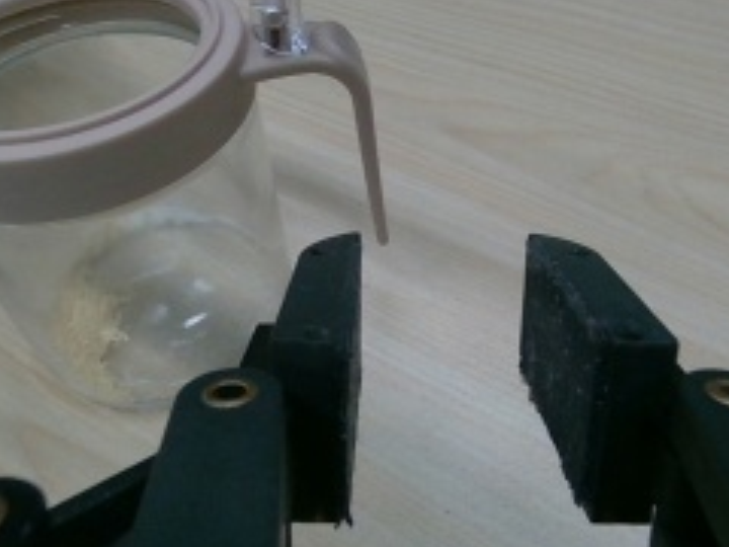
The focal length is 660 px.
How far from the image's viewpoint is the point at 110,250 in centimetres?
14.8

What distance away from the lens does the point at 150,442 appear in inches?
7.24

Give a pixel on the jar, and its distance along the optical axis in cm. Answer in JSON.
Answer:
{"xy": [95, 186], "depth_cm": 12.6}

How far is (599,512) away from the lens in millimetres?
80

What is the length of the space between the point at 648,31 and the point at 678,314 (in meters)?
0.169

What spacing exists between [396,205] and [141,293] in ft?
0.344

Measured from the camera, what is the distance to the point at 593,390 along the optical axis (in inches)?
2.99

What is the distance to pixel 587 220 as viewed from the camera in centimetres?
22.7

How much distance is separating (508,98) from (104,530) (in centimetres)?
24.6

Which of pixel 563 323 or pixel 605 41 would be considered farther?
pixel 605 41

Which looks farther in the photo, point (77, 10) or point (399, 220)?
point (399, 220)

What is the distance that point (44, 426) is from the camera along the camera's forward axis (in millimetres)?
189

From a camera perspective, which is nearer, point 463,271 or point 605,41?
point 463,271

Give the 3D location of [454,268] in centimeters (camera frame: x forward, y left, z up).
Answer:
(21.7, -3.0, 0.2)

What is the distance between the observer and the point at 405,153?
256 millimetres

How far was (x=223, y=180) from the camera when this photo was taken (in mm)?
154

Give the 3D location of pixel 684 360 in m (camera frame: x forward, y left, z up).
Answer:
(0.190, -0.094, -0.025)

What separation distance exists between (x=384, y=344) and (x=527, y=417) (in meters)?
0.046
